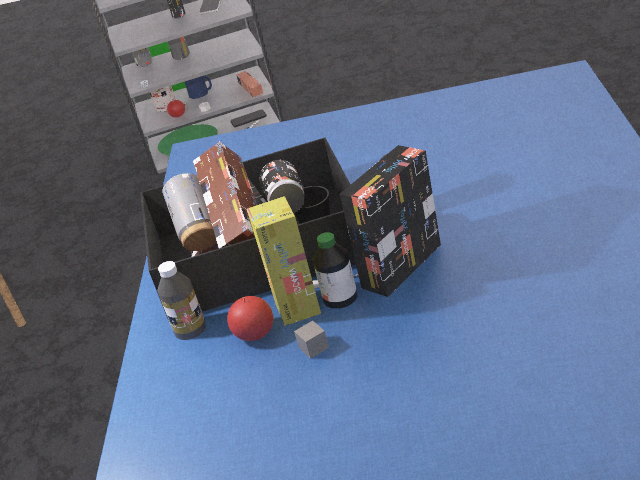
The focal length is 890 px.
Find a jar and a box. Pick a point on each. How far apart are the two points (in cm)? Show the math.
Jar: pixel (189, 212), depth ≈ 166.2 cm
Box: pixel (226, 194), depth ≈ 166.4 cm
Difference in the image plane ≈ 7.6 cm
Depth difference = 166.4 − 166.2 = 0.2 cm
Total distance = √(difference in the image plane² + depth difference²) = √(7.6² + 0.2²) = 7.6 cm
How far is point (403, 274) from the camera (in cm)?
160.1
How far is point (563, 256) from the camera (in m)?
1.572
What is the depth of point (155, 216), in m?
1.871
